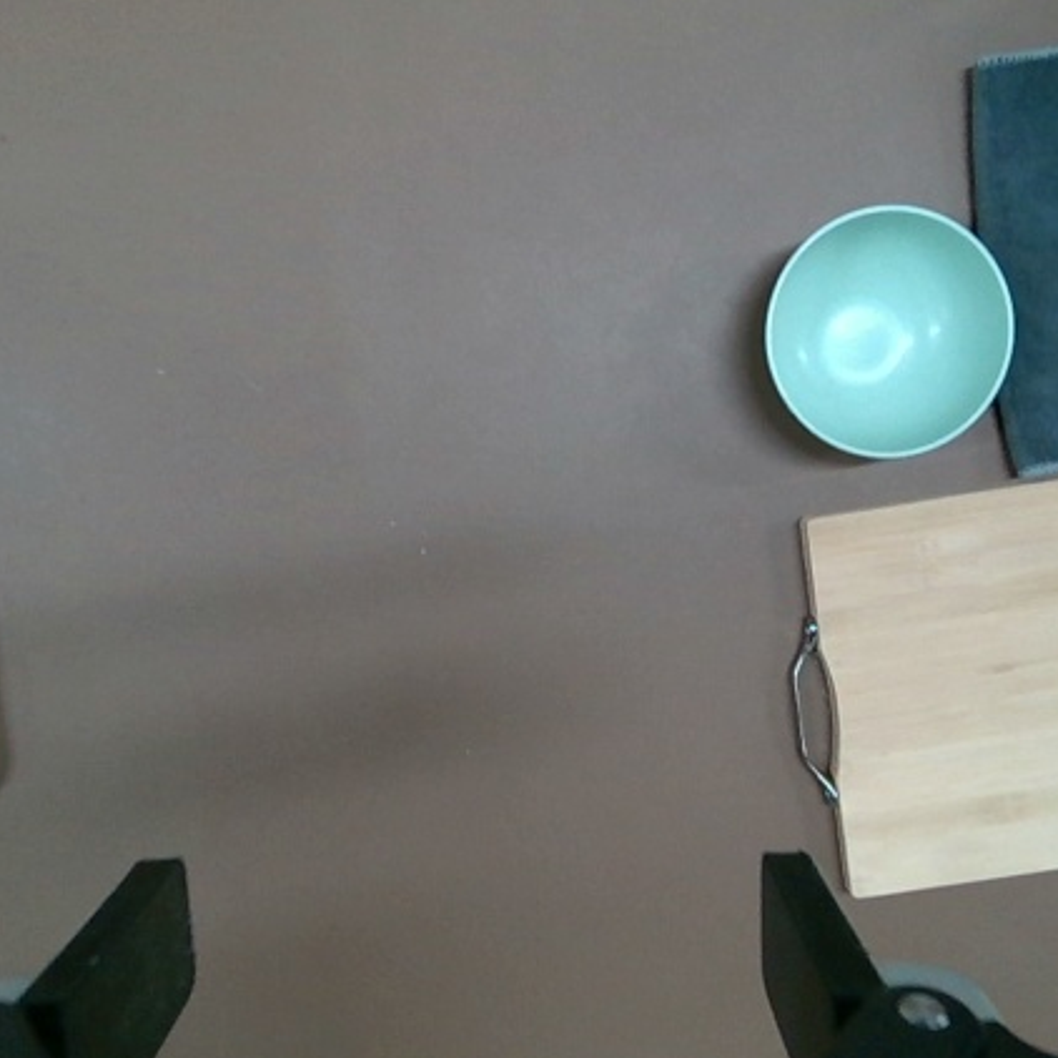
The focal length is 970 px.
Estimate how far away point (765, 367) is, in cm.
57.3
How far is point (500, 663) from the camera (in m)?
0.590
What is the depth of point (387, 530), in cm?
58.2
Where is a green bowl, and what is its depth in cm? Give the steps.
Pixel: (891, 324)
Endpoints: (888, 206), (888, 457)
Span in pixels = 457 - 206 = 251 px
Physical span ≈ 13.6 cm
Distance from the camera = focal length * physical span / span in pixels = 970 * 13.6 / 251 = 52.6 cm
